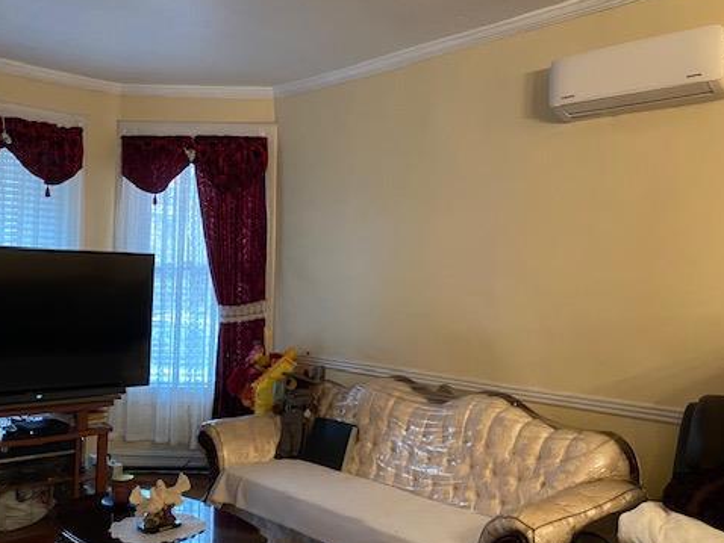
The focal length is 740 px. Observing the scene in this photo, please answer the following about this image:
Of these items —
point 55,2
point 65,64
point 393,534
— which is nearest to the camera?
point 393,534

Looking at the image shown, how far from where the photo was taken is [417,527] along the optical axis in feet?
9.78

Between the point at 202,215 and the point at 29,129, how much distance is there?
120 cm

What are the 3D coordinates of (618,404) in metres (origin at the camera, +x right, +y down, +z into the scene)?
(1.11, 0.58, 3.28)

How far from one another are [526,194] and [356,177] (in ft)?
4.04

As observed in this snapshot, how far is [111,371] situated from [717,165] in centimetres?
334

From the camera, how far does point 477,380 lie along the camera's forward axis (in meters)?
3.85

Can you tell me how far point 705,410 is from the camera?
271 cm

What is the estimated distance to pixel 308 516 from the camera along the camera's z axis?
3277 millimetres

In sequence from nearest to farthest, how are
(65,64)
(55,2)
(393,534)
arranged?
(393,534) → (55,2) → (65,64)

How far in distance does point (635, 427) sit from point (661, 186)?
1034mm

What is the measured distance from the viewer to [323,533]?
3.21 meters

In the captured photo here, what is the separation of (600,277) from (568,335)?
309 millimetres

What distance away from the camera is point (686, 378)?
3.08 meters

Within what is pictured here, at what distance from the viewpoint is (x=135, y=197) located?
507cm

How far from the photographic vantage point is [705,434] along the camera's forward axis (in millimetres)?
2655

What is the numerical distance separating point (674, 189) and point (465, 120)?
47.1 inches

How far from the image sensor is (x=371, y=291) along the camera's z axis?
14.5 ft

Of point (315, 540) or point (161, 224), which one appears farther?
point (161, 224)

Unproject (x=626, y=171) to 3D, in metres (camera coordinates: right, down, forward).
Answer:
(1.16, -0.44, 3.29)

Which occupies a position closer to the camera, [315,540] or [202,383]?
[315,540]

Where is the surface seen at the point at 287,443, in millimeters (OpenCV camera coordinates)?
(-405, 929, 4035)

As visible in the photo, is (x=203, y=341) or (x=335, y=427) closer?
(x=335, y=427)
